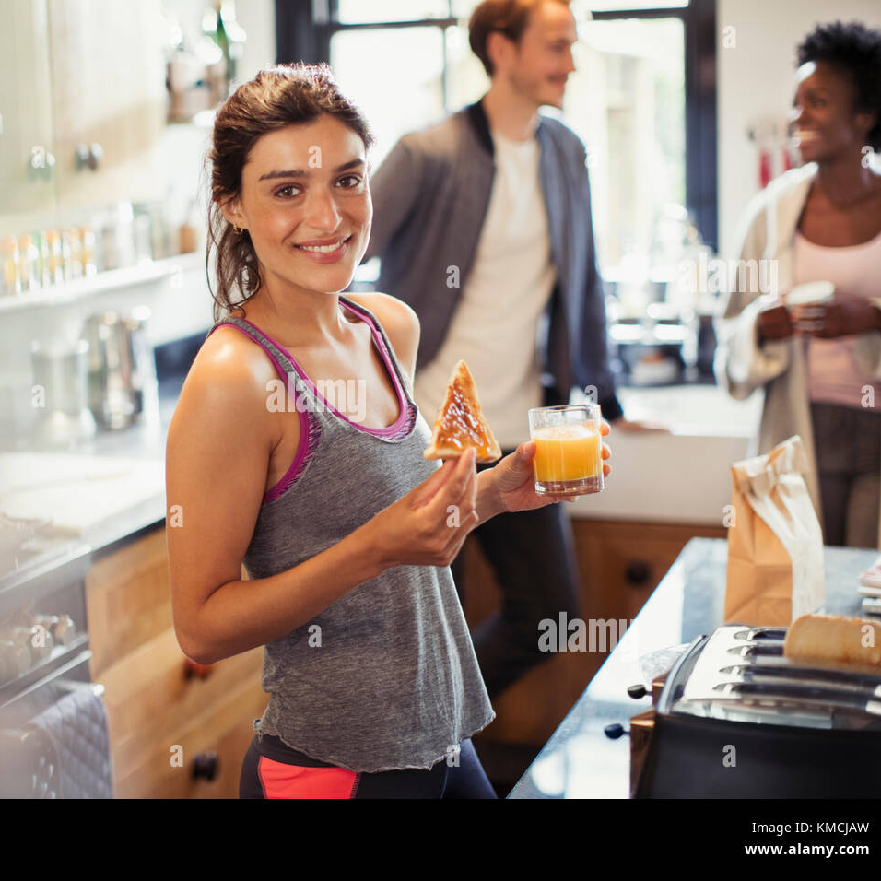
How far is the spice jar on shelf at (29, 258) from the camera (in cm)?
256.1
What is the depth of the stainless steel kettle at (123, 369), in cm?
292.4
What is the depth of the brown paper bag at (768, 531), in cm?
148.9
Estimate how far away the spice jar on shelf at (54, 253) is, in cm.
265.8
